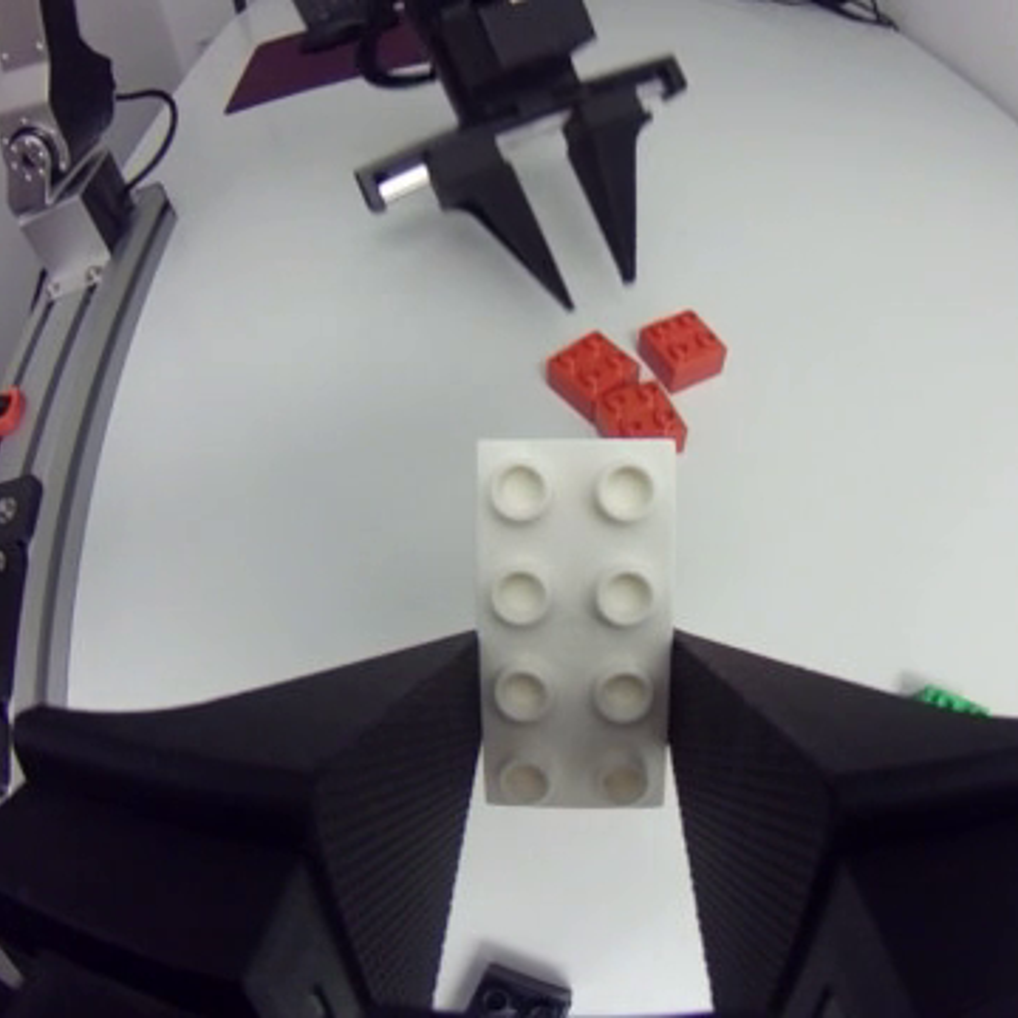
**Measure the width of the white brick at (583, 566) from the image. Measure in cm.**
Around 3.3 cm.

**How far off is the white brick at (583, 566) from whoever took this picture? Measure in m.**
Around 0.105 m.

